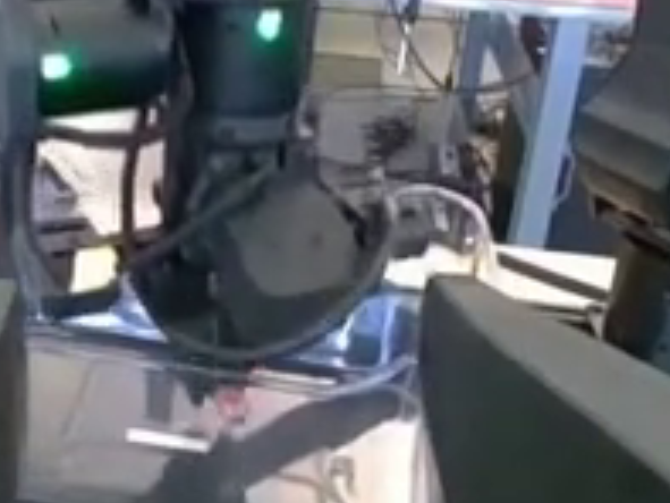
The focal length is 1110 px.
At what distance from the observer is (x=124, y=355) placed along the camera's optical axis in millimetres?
466

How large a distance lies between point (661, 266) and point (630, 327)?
0.038 meters

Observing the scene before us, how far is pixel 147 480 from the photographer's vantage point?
468 millimetres

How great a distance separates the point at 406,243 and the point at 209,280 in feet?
0.292

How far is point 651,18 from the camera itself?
0.545 meters

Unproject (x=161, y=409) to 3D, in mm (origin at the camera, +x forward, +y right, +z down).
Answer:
(466, -74, 66)

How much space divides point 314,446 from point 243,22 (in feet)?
0.573

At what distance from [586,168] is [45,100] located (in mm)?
301

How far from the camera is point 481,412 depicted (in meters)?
0.096

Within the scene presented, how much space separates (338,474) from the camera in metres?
0.463

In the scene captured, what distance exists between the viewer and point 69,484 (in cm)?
47.0

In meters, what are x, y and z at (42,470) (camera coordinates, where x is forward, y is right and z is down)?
(0.471, -0.126, 0.095)

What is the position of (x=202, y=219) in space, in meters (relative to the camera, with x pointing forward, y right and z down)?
(0.433, -0.053, -0.013)

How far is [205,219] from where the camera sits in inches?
17.04

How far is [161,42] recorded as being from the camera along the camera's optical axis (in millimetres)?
400

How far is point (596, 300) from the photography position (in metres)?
0.669

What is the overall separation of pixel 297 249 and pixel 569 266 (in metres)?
0.304
